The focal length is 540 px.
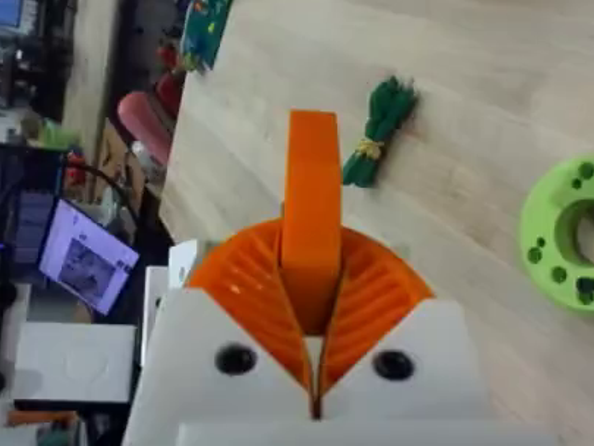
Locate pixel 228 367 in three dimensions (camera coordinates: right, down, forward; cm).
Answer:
(-1.5, 3.1, 11.6)

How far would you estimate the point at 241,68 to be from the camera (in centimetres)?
74.9

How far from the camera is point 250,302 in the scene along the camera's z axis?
13.5 cm

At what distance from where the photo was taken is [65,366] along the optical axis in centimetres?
39.6

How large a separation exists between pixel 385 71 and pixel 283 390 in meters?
0.424

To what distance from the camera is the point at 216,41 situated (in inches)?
32.70

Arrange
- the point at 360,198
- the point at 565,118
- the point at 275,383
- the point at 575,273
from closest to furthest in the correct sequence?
the point at 275,383, the point at 575,273, the point at 565,118, the point at 360,198

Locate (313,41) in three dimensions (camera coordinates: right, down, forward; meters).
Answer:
(0.018, -0.200, 0.592)

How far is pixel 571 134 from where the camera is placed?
1.088 feet

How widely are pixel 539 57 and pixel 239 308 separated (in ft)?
1.022

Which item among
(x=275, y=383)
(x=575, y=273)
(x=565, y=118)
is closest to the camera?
(x=275, y=383)

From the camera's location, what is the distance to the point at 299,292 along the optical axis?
0.150m

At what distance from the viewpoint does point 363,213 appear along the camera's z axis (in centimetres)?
49.8

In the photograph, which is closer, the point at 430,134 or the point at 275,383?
the point at 275,383

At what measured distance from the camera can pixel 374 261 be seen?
0.154m

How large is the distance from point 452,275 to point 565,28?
0.603 ft

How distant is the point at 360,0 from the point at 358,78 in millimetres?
79

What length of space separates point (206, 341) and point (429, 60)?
38.1 cm

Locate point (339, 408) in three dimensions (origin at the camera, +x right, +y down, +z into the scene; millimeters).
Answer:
(8, 36, 105)

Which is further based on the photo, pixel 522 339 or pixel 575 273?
pixel 522 339

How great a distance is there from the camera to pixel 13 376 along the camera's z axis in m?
0.389

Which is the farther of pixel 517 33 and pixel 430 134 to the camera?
pixel 430 134

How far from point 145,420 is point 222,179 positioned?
68.9 centimetres
